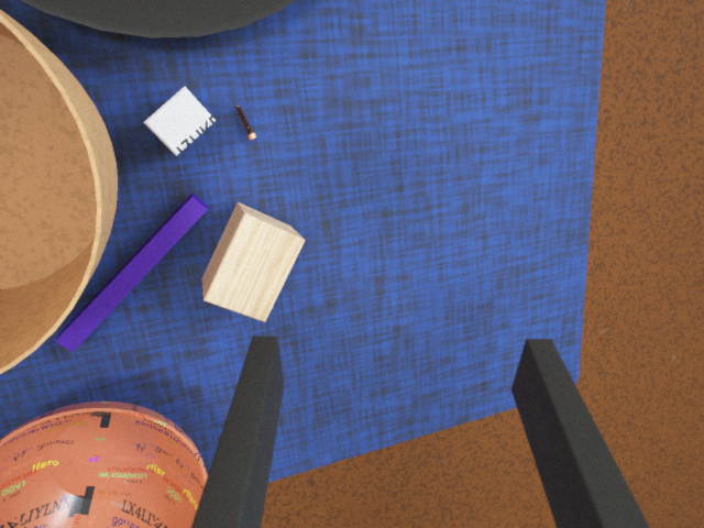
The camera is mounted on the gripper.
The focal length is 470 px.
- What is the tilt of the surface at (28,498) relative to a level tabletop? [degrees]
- 47°
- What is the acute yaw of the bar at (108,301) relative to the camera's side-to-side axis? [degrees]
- 44°
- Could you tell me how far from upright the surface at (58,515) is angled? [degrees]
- 44°
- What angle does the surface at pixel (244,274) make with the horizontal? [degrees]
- 0°
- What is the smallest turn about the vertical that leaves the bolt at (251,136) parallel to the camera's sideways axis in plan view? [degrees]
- 67°
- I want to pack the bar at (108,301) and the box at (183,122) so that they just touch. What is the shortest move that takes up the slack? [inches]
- 0.8 inches
